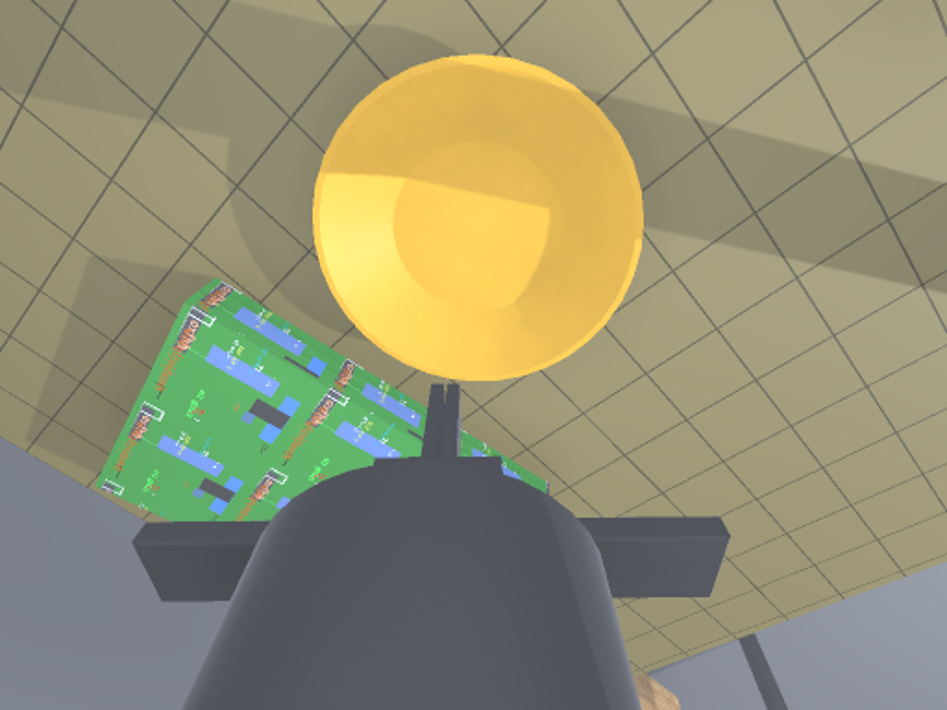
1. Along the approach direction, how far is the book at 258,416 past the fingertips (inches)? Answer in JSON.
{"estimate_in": 3.4}
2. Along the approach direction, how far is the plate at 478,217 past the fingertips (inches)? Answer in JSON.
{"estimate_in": 4.0}
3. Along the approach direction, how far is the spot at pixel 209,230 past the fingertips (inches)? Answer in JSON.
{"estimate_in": 4.4}
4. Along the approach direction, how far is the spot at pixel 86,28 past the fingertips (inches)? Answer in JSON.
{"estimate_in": 4.4}
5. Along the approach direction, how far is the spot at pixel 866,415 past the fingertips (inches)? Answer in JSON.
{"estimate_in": 3.9}
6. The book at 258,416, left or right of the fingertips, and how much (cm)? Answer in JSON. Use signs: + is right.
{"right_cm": -10.6}
